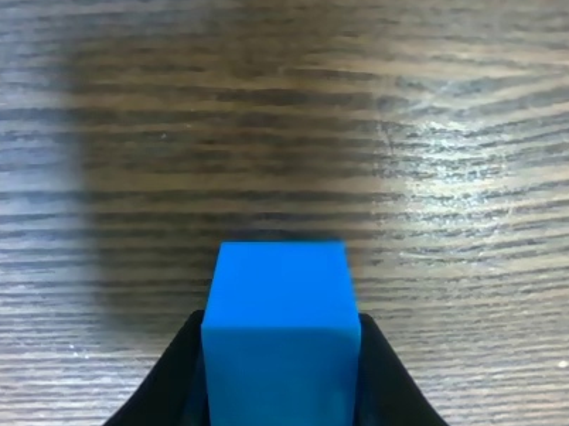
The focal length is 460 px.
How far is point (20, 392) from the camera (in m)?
0.114
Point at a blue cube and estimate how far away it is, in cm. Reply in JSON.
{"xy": [279, 330], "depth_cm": 7.5}
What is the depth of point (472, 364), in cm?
11.2
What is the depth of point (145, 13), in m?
0.078
